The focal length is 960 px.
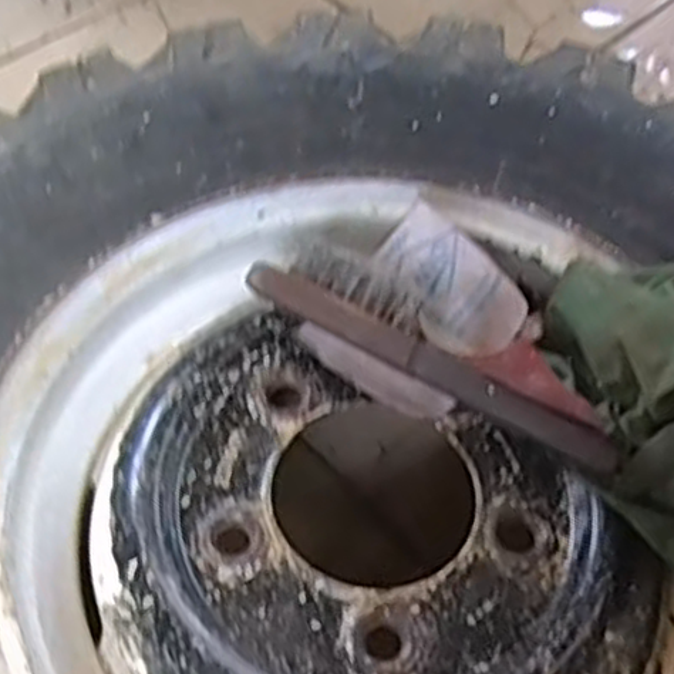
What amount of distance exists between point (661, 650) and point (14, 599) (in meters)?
0.344

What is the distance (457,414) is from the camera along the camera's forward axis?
0.575 metres

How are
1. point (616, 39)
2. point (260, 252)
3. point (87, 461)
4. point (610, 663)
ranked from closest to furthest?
point (610, 663) → point (87, 461) → point (260, 252) → point (616, 39)

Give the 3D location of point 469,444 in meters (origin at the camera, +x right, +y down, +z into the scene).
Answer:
(0.077, 0.063, 0.568)

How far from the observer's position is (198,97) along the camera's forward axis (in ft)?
2.138

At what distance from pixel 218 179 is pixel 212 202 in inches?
0.64

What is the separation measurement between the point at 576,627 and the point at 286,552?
0.503ft

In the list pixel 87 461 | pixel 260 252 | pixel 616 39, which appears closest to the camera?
pixel 87 461

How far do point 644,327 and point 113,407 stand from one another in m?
0.319

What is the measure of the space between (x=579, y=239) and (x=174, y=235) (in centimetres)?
26.3

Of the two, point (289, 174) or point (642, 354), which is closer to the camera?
point (642, 354)

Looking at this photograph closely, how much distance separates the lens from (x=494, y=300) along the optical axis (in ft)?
1.924

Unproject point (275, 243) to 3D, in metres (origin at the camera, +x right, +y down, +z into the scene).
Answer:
(-0.042, -0.063, 0.647)

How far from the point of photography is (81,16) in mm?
1051

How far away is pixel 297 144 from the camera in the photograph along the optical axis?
656 mm

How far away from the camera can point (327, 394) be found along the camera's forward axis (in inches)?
22.91

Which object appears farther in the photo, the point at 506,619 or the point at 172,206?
the point at 172,206

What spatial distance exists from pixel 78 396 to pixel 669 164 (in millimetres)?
402

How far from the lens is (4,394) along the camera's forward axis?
0.548 metres

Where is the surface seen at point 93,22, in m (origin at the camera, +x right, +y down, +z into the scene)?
(-0.270, -0.349, 1.049)

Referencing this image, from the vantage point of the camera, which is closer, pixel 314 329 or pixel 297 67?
pixel 314 329

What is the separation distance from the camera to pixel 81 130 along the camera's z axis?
629mm

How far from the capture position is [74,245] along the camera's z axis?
23.59 inches
